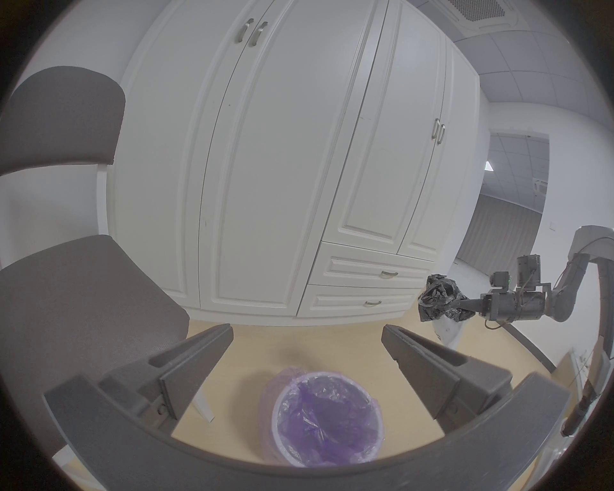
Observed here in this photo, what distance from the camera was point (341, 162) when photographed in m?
0.490

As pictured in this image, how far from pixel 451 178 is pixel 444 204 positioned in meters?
0.141

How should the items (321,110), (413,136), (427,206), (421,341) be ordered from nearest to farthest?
(421,341), (321,110), (413,136), (427,206)

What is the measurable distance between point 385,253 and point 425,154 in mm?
469

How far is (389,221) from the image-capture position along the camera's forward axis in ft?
2.082

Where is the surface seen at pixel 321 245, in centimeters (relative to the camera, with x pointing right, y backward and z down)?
(5.1, -58.8, -0.4)

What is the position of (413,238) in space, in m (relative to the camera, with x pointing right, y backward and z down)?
(0.513, -0.718, -0.036)

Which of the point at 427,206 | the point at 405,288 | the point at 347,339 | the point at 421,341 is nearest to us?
the point at 421,341

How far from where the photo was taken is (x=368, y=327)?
860 mm

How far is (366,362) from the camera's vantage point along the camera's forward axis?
0.623m

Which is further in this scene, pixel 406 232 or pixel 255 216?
pixel 406 232

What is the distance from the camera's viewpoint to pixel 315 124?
0.421 m

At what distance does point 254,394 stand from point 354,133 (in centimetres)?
89.7

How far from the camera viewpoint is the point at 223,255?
0.507 metres

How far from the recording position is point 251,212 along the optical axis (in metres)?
0.480

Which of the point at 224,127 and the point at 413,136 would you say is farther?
the point at 413,136

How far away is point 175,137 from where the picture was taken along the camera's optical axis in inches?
12.95

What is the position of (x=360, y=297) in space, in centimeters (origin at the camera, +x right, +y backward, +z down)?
(26.1, -76.6, 25.0)

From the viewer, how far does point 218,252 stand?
49.9 cm

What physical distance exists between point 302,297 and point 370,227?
39.1 centimetres

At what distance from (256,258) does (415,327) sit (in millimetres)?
1105

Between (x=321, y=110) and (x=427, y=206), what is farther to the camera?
(x=427, y=206)

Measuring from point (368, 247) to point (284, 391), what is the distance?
0.567m
